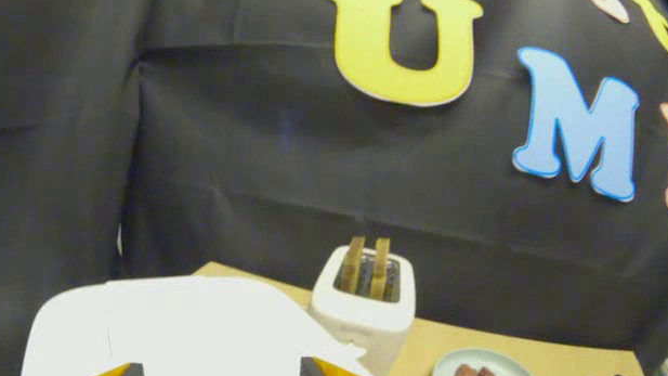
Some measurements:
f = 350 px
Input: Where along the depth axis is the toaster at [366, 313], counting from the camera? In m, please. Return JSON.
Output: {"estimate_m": 0.396}
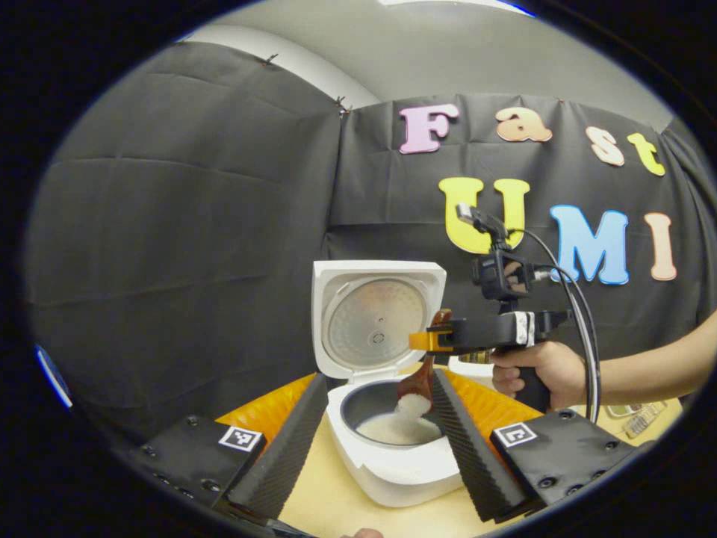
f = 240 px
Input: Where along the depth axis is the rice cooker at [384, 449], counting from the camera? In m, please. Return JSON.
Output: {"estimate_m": 0.251}
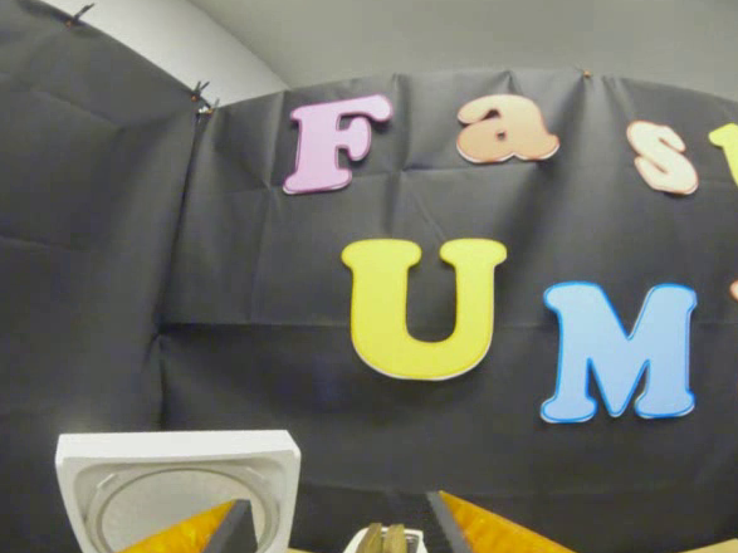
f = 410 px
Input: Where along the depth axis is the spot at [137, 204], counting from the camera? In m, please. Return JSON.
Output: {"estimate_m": 0.964}
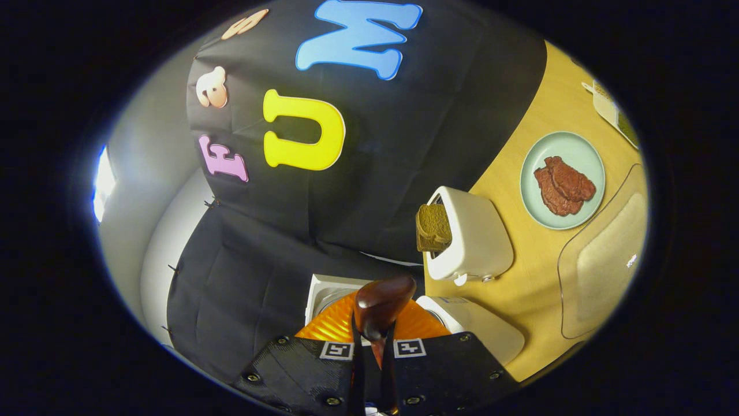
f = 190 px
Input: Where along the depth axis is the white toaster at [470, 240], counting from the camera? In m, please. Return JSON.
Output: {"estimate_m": 0.344}
